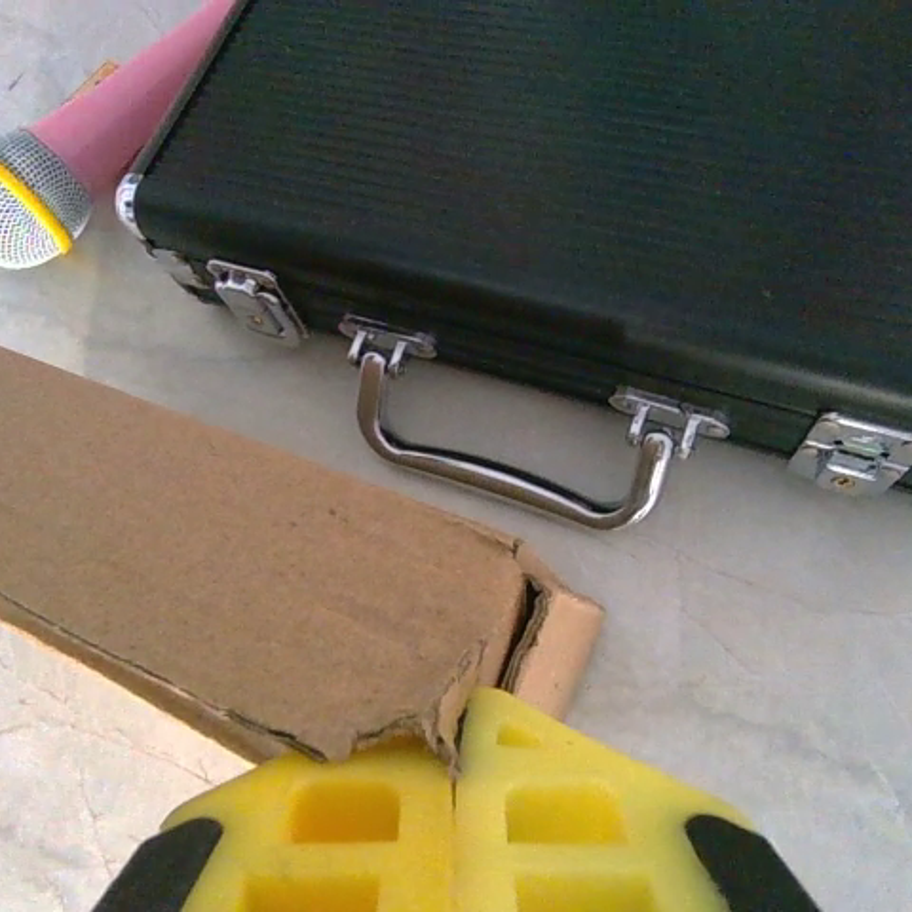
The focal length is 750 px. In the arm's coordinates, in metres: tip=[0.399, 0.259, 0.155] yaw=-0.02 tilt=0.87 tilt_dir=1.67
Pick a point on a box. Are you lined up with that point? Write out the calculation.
Box: pixel (282, 599)
Going straight down, the gripper lands at: (522, 762)
Error right in the image ≈ -0.018 m
Error up in the image ≈ 0.016 m
Image right, in the arm's axes = (cos(yaw), sin(yaw)) = (cos(-0.02), sin(-0.02)) = (1.000, -0.020)
Image up, in the arm's axes = (-sin(yaw), cos(yaw)) = (0.020, 1.000)
Move = error right * image right + error up * image up = -0.018 * (1.000, -0.020) + 0.016 * (0.020, 1.000) = (-0.018, 0.016) m
Goal = tip + move = (0.399, 0.259) + (-0.018, 0.016) = (0.381, 0.275) m
Length of the move = sqrt((-0.018)^2 + 0.016^2) = 0.024 m
Lined up (within 0.02 m)? 0.024 >= 0.02, so no
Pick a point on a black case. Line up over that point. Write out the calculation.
Black case: pixel (772, 213)
Going straight down, the gripper lands at: (522, 762)
Error right in the image ≈ 0.078 m
Error up in the image ≈ 0.134 m
Image right, in the arm's axes = (cos(yaw), sin(yaw)) = (cos(-0.02), sin(-0.02)) = (1.000, -0.020)
Image up, in the arm's axes = (-sin(yaw), cos(yaw)) = (0.020, 1.000)
Move = error right * image right + error up * image up = 0.078 * (1.000, -0.020) + 0.134 * (0.020, 1.000) = (0.081, 0.132) m
Goal = tip + move = (0.399, 0.259) + (0.081, 0.132) = (0.480, 0.391) m
Length of the move = sqrt(0.081^2 + 0.132^2) = 0.155 m
Already lined up (within 0.02 m)? 0.155 >= 0.02, so no
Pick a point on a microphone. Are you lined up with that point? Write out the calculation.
Microphone: pixel (16, 198)
Going straight down, the gripper lands at: (522, 762)
Error right in the image ≈ -0.185 m
Error up in the image ≈ 0.206 m
Image right, in the arm's axes = (cos(yaw), sin(yaw)) = (cos(-0.02), sin(-0.02)) = (1.000, -0.020)
Image up, in the arm's axes = (-sin(yaw), cos(yaw)) = (0.020, 1.000)
Move = error right * image right + error up * image up = -0.185 * (1.000, -0.020) + 0.206 * (0.020, 1.000) = (-0.181, 0.210) m
Goal = tip + move = (0.399, 0.259) + (-0.181, 0.210) = (0.218, 0.469) m
Length of the move = sqrt((-0.181)^2 + 0.210^2) = 0.277 m
Lined up (within 0.02 m)? 0.277 >= 0.02, so no
